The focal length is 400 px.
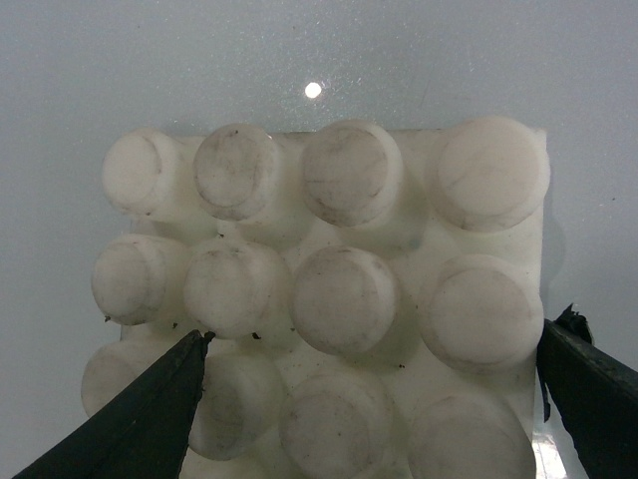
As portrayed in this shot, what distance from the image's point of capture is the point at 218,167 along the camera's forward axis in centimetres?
10.4

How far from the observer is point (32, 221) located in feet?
0.529

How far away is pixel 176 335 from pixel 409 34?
0.376 ft

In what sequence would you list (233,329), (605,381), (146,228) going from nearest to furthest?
(605,381)
(233,329)
(146,228)

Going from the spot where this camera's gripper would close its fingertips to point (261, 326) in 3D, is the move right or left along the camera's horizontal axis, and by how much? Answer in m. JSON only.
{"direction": "left", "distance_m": 0.023}

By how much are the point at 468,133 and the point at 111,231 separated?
129 mm

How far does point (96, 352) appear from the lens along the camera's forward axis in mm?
114

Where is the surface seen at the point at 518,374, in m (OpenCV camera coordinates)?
(0.047, 0.030, 0.092)

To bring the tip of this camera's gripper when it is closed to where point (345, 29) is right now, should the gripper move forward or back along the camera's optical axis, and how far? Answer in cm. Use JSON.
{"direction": "forward", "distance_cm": 2.8}

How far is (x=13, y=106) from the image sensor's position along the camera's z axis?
0.562 feet

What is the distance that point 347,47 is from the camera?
128mm

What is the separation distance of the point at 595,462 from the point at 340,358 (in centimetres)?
5.8

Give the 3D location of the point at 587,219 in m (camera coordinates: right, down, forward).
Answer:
(0.072, -0.007, 0.105)

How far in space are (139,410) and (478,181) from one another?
81mm

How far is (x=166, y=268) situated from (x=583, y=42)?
0.130 metres

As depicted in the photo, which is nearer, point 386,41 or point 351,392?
point 351,392

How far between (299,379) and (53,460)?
0.058 metres

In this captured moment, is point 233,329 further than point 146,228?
No

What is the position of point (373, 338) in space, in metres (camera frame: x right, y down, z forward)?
(0.012, 0.021, 0.090)

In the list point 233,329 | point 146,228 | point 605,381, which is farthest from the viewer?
point 146,228

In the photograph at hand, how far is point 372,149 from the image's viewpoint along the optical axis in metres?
0.092

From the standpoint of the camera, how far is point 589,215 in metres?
0.105

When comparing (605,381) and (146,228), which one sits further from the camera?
(146,228)

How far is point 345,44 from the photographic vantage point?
0.128m

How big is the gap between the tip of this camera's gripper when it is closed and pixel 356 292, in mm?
15

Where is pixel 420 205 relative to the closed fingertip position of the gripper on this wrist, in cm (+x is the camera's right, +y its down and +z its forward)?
(1.8, -3.2, 0.0)

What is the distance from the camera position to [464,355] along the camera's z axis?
83 millimetres
